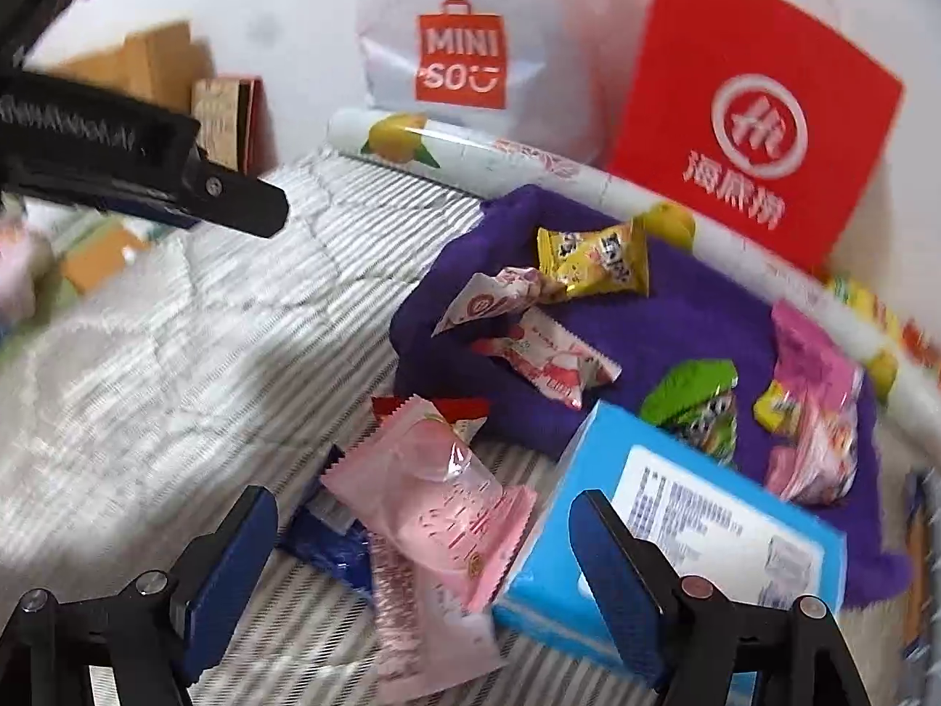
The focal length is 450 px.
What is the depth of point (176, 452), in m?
0.204
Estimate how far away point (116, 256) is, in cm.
56.8
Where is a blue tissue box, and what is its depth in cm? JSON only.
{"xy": [718, 524], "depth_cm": 13.8}
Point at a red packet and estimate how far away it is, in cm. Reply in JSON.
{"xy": [754, 118], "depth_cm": 23.3}
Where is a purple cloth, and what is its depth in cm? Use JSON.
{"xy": [698, 315], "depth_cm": 29.9}
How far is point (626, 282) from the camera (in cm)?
28.6
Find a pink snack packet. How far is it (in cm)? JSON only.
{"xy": [412, 482], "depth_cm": 15.3}
